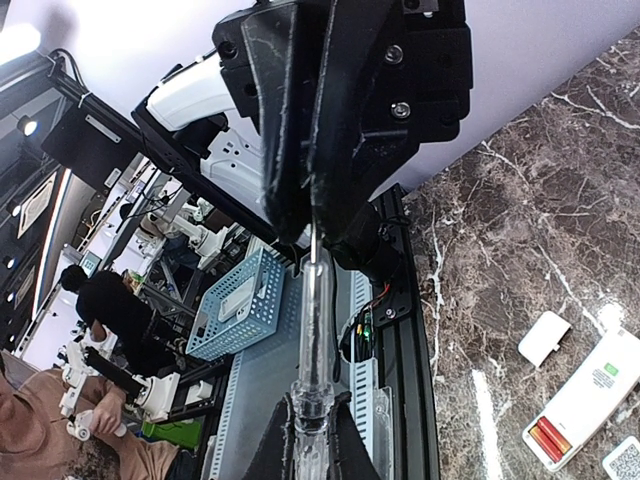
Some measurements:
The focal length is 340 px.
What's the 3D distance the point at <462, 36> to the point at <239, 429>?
Somewhere around 682mm.

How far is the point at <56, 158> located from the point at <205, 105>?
Straight line: 615mm.

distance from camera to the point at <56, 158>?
Its depth is about 655mm.

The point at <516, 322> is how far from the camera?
Maybe 326mm.

